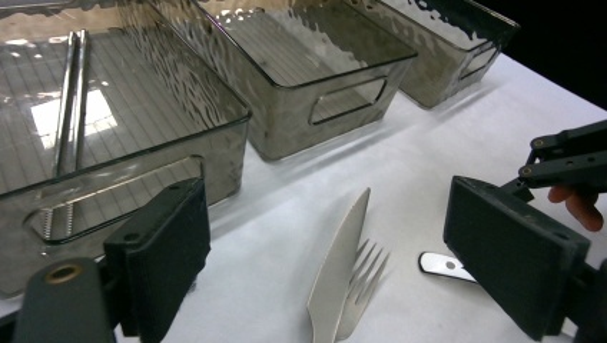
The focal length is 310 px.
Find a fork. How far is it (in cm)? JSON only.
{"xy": [362, 282], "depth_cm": 21.0}
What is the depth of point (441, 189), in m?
0.28
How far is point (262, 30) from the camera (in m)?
0.40
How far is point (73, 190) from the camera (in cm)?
13.7
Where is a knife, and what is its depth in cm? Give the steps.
Location: (329, 289)
Edge pixels: (323, 261), (351, 268)
Span in the image = sqrt((351 - 323)^2 + (268 - 261)^2) = 29 px
True span ≈ 1.8 cm
Depth = focal length * true span / span in the image = 310 * 1.8 / 29 = 19.2 cm
